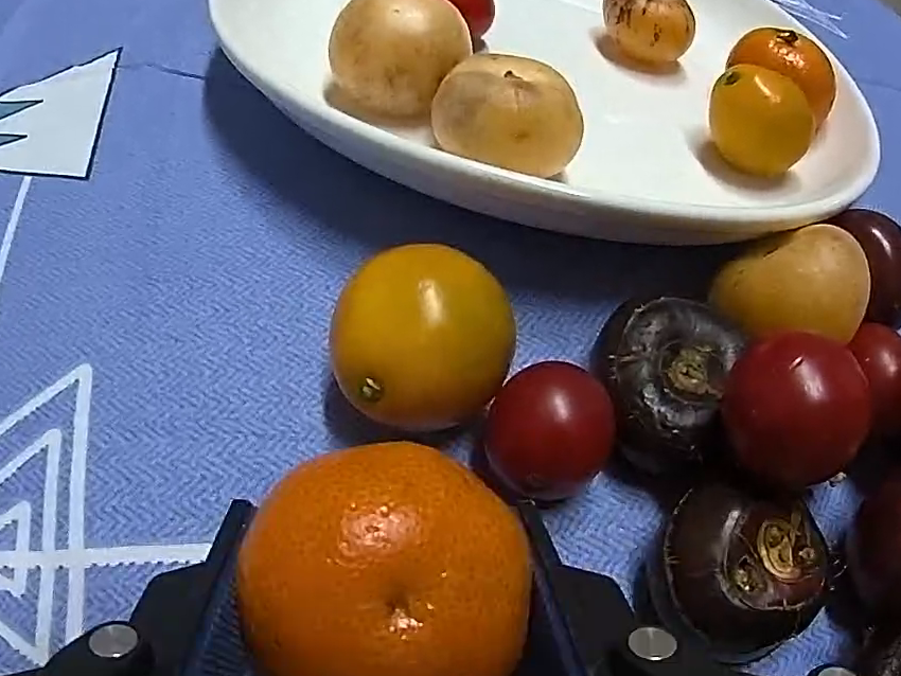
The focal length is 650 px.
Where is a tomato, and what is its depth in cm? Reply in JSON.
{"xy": [550, 428], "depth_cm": 12.0}
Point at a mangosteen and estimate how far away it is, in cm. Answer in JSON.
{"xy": [744, 571], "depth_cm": 10.3}
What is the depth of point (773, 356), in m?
0.104
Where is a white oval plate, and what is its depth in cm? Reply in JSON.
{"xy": [596, 206], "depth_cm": 13.7}
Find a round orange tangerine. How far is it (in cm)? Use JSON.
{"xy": [384, 587], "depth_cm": 8.4}
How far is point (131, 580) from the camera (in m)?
0.118
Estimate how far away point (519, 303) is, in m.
0.166
